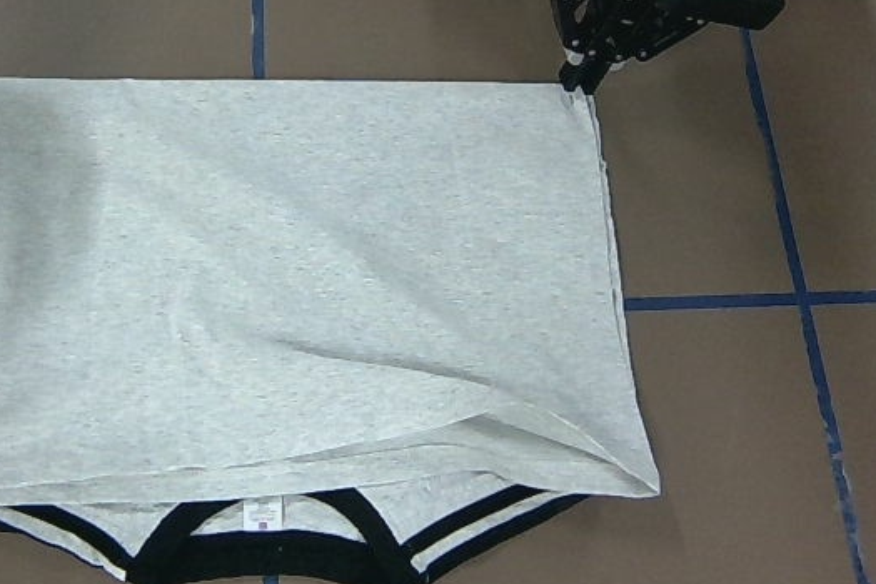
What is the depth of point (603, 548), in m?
0.78
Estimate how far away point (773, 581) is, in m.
0.77
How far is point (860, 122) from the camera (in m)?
0.92
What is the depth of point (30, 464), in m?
0.77
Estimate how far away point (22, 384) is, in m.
0.80
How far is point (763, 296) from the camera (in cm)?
85.6
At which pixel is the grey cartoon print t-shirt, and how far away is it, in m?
(207, 332), 0.809 m
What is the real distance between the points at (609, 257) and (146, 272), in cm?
33.9
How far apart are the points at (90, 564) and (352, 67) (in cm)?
41.7
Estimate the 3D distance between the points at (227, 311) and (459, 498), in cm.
20.7
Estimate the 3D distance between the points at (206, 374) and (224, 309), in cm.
4.8
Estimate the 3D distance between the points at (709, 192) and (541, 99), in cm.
14.8
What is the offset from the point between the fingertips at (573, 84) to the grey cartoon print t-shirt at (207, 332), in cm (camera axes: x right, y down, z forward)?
-27.6, 18.1, -9.7
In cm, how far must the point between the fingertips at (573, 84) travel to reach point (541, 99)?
2.9
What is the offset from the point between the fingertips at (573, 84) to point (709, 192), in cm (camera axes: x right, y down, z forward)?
10.2, 8.5, -1.7
